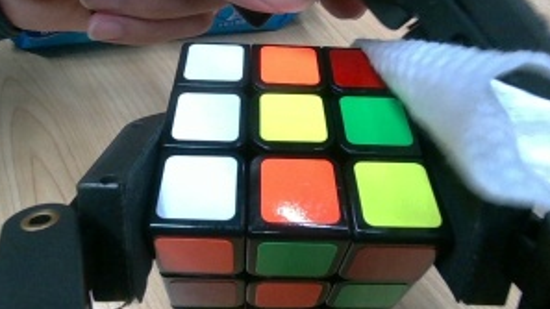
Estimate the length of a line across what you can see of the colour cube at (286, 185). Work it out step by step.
Real size ≈ 5.4 cm
Edges: (156, 185), (432, 185)
Apparent size = 432 − 156 = 276 px
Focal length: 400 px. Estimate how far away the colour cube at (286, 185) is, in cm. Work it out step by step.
Depth = focal length × real size / apparent size = 400 × 5.4 / 276 = 7.8 cm
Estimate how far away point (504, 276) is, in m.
0.07
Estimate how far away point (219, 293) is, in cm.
9.0
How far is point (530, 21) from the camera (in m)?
0.08
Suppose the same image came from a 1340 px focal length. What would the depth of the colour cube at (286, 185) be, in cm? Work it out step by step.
Depth = focal length × real size / apparent size = 1340 × 5.4 / 276 = 26.2 cm
